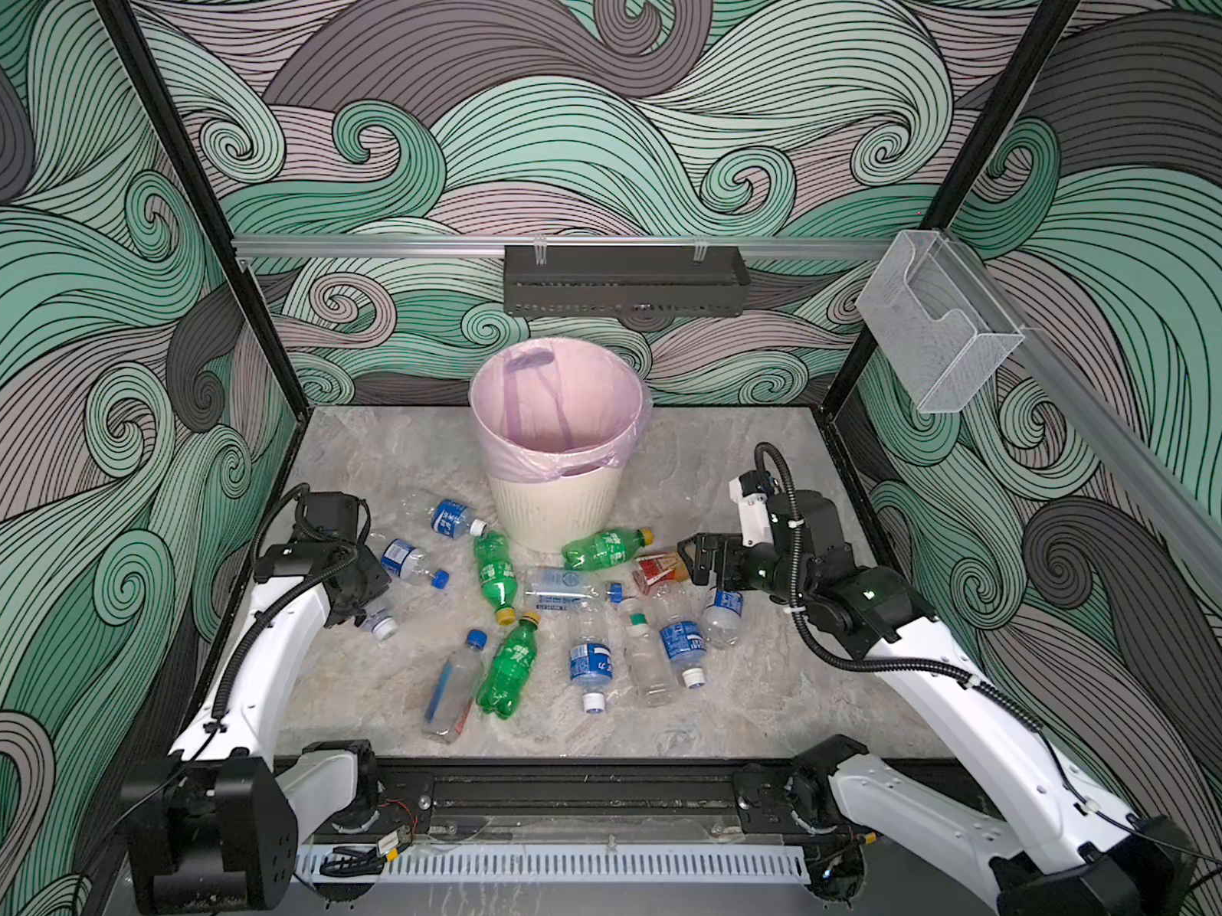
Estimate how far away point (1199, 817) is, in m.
0.578
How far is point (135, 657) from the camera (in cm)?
77.7
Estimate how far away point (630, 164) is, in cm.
88.1
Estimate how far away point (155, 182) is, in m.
0.812
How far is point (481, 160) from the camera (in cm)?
88.0
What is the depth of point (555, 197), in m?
0.904
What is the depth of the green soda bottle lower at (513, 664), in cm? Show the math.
Real size ≈ 16.4 cm
Endpoints: (488, 714), (538, 614)
Size in pixels = √((538 - 488)² + (714 - 614)²) = 112 px
Focal length ≈ 560 px
Depth = focal length × real size / size in pixels = 560 × 16.4 / 112 = 82.0 cm
